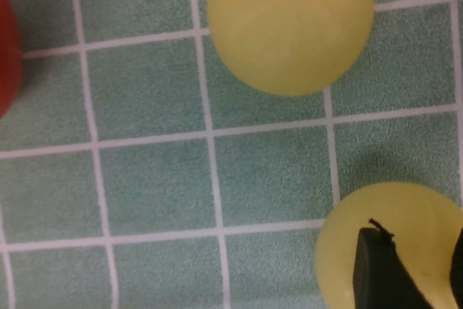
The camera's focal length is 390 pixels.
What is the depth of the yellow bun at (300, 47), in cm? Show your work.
Actual size ≈ 4.8 cm
Endpoints: (215, 47), (363, 47)
Apparent size = 363 - 215 = 148 px
Depth = focal length × actual size / apparent size = 390 × 4.8 / 148 = 12.6 cm
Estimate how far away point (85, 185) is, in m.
0.16
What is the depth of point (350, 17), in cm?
11.7
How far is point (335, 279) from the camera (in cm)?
12.7
